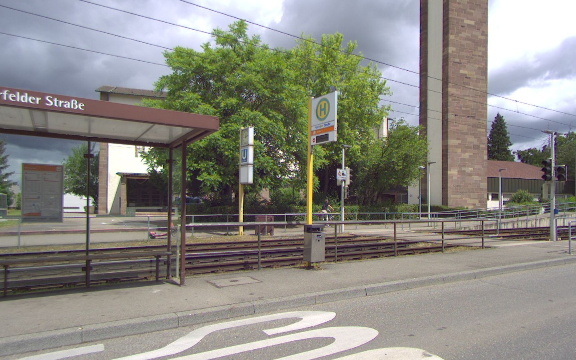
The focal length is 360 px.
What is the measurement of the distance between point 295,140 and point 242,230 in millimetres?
5862

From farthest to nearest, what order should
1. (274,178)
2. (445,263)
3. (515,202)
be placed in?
1. (515,202)
2. (274,178)
3. (445,263)

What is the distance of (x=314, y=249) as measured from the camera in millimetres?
7146

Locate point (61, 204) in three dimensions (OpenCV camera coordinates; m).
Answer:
(-3.42, 0.35, 5.29)

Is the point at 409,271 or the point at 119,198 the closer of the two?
the point at 409,271

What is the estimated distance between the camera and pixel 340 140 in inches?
942

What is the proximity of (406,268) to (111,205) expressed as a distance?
42.9 m

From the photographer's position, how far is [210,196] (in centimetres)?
2027

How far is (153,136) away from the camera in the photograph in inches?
232

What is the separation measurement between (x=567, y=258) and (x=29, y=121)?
1221 centimetres

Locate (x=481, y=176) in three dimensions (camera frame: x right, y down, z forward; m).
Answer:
(20.01, -0.31, 39.27)

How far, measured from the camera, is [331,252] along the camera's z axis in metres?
10.2

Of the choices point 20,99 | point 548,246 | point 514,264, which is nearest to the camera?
point 20,99

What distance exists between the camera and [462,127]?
38.7m

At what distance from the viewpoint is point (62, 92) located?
3913mm

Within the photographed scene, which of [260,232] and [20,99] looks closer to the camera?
[20,99]

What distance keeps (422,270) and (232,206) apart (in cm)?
1388

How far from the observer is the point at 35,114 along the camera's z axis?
5159mm

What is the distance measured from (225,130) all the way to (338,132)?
369 inches

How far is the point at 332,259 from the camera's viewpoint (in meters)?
8.17

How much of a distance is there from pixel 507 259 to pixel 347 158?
20339 mm

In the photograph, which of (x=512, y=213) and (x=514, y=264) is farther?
(x=512, y=213)

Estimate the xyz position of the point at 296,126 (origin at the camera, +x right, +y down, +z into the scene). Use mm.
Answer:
(416, -2718, 19516)
